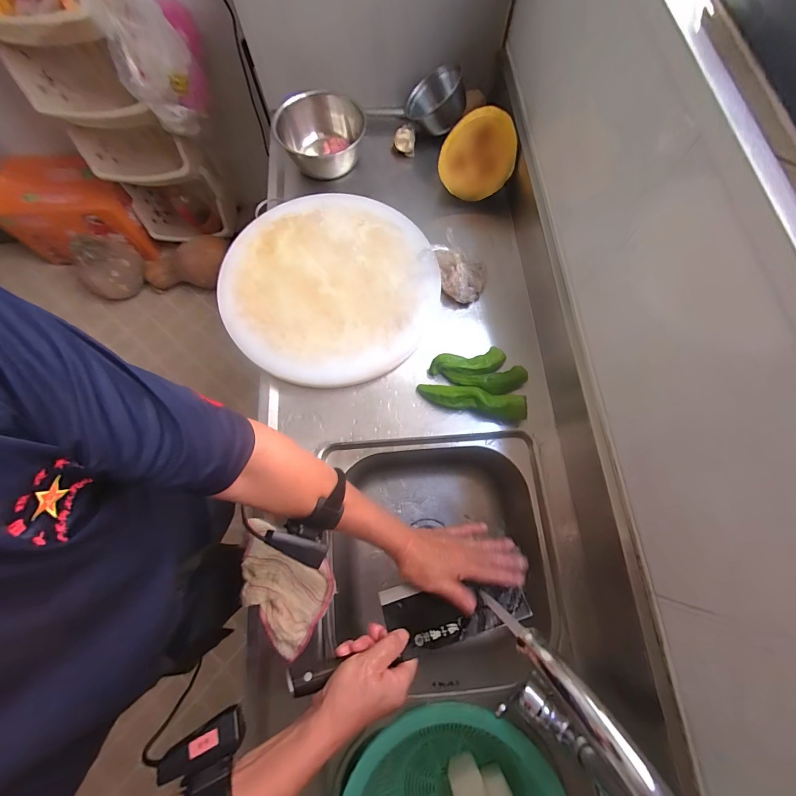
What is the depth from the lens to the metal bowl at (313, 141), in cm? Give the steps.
Opposite edges: (271, 129), (365, 129)
True span parallel to the image plane ≈ 20.5 cm
Span in the image = 365 - 271 = 94 px
Focal length ≈ 350 px
Distance from the camera = focal length × true span / span in the image = 350 × 20.5 / 94 = 76.3 cm
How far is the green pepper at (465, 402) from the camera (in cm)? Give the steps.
Opposite edges: (417, 391), (527, 412)
True span parallel to the image plane ≈ 19.4 cm
Span in the image = √((527 - 417)² + (412 - 391)²) = 112 px
Distance from the camera = focal length × true span / span in the image = 350 × 19.4 / 112 = 60.6 cm
